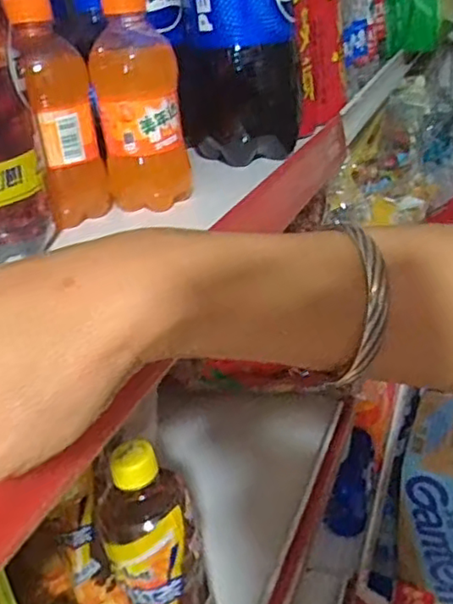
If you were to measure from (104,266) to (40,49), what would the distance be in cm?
29.2

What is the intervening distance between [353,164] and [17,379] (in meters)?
0.831

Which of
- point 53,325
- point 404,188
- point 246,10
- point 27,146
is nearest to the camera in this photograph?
point 53,325

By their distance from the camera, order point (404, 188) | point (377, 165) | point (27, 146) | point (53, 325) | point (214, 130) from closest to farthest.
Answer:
point (53, 325) → point (27, 146) → point (214, 130) → point (377, 165) → point (404, 188)

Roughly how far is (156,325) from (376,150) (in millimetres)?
826

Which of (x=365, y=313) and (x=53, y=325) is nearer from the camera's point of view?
(x=53, y=325)

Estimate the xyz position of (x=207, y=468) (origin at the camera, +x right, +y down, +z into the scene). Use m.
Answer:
(-0.020, 0.182, 0.712)

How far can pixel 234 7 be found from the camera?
1.625 ft

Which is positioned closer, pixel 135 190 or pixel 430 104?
pixel 135 190

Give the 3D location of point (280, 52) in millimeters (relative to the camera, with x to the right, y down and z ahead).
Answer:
(46, -214, 514)

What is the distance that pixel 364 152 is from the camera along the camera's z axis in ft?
3.034

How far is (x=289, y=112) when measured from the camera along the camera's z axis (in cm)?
53.7

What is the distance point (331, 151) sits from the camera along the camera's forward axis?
567 mm

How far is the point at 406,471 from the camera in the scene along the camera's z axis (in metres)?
1.436

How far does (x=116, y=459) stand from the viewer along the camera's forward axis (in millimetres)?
433

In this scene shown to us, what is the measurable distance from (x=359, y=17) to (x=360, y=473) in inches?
26.31

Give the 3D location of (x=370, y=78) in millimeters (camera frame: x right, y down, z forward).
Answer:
(184, -286, 764)

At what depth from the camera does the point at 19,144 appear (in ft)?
1.227

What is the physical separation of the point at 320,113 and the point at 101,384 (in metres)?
0.524

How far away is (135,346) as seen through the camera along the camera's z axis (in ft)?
0.588

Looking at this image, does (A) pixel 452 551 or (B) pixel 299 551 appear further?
(A) pixel 452 551

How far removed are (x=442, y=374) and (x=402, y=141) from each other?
2.811 feet

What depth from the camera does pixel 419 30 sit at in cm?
95.7
